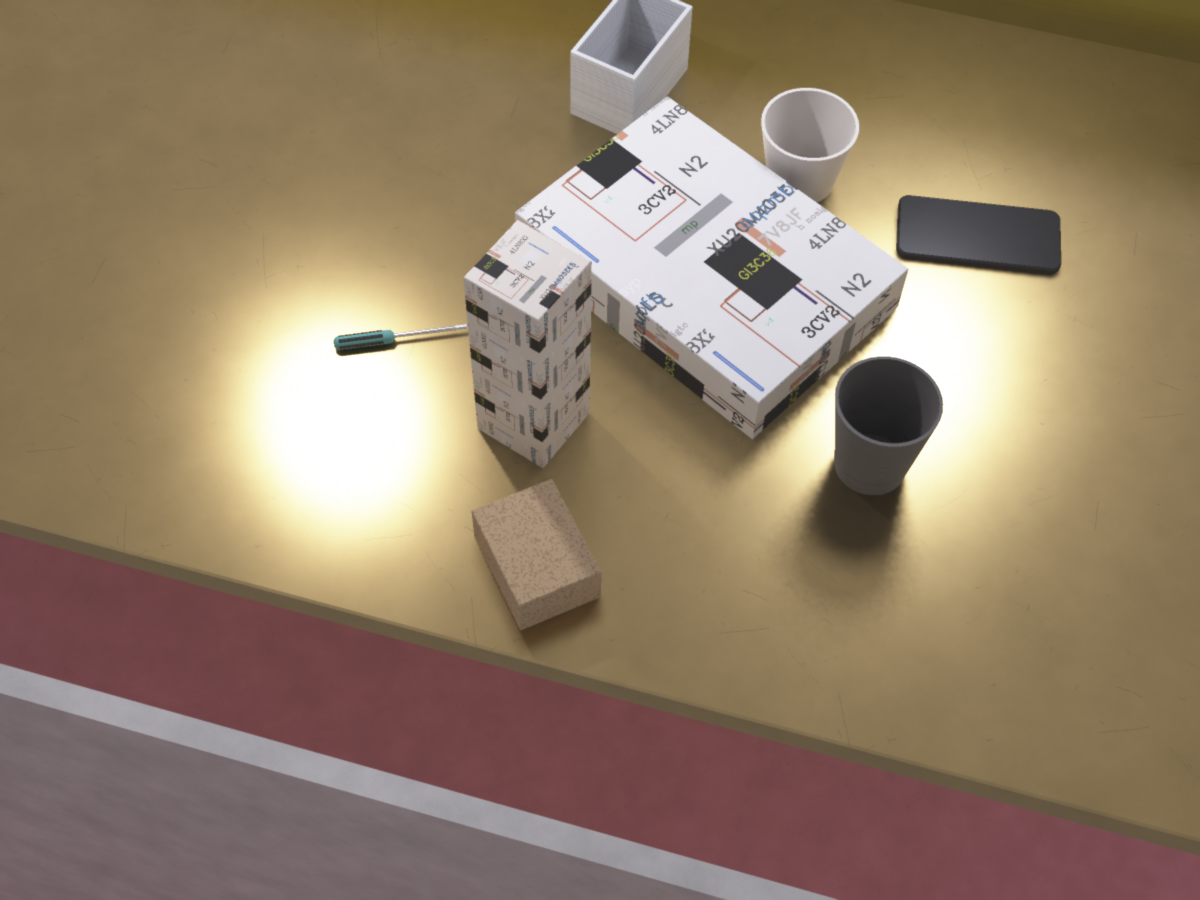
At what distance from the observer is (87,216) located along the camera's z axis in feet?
5.012

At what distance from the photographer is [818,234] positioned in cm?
145.4

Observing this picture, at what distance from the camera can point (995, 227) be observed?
1524mm

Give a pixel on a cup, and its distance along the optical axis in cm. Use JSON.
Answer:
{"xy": [882, 415], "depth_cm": 138.6}

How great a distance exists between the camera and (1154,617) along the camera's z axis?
4.339ft

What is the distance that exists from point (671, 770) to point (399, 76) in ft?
3.393

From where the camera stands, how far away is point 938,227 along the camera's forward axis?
1523 mm

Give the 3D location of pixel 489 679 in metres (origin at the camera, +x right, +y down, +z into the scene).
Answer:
(-0.154, 0.319, 2.274)

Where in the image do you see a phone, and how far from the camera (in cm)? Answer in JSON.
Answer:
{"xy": [979, 234], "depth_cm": 152.0}

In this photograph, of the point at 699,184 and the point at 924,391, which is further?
the point at 699,184

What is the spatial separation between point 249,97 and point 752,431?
2.022 ft

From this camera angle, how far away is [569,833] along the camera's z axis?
1.076 metres

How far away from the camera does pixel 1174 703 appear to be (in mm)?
1283

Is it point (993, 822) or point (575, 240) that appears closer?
point (575, 240)

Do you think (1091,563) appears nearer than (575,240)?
Yes

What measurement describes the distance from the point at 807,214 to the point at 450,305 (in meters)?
0.331

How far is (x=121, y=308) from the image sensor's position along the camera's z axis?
1.472m

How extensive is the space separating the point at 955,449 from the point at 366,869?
601mm

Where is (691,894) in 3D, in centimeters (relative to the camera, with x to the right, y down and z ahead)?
(6.0, 28.9, 106.6)
